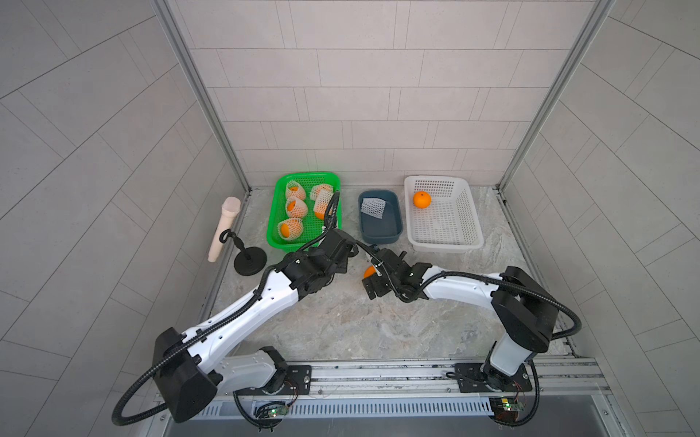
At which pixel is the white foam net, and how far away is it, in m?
(374, 207), 1.088 m
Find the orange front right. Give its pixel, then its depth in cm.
(422, 199), 112.2 cm
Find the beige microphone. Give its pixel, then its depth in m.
(230, 205), 0.763 m
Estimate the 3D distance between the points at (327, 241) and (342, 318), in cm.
40.6
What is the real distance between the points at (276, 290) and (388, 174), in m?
0.837
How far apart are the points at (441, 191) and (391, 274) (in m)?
0.602
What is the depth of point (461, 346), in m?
0.803
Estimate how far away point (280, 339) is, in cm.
81.3
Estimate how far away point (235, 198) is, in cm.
79.2
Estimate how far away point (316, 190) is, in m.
1.119
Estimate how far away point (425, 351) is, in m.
0.795
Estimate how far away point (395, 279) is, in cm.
67.6
